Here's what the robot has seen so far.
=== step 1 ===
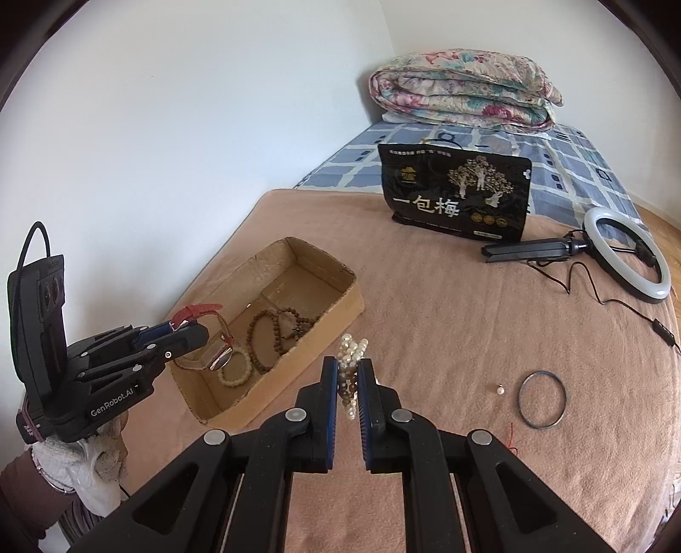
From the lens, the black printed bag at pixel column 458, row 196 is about 13.6 inches away.
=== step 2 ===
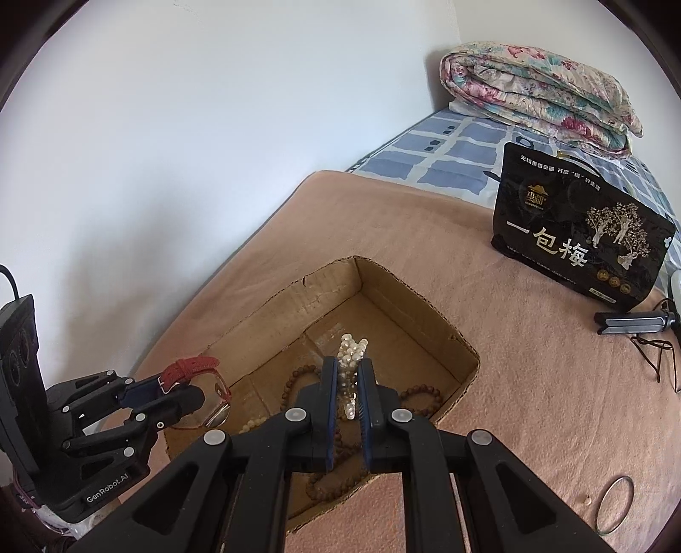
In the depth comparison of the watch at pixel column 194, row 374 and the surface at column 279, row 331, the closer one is the watch at pixel column 194, row 374.
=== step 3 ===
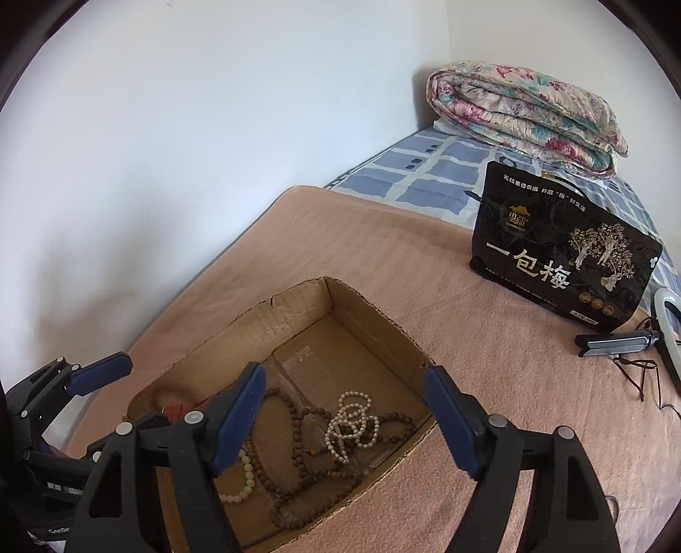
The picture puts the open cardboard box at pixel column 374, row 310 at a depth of 8.5 inches.
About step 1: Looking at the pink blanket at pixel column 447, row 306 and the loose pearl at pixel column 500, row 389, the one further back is the pink blanket.
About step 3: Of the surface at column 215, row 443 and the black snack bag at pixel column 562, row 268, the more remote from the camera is the black snack bag at pixel column 562, row 268.
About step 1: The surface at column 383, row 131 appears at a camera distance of 33.7 inches.
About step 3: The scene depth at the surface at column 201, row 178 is 12.7 inches.
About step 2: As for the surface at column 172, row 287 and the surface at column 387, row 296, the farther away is the surface at column 172, row 287.
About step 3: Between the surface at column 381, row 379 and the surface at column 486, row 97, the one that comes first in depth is the surface at column 381, row 379.
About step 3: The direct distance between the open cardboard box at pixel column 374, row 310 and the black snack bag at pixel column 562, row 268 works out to 8.7 inches.
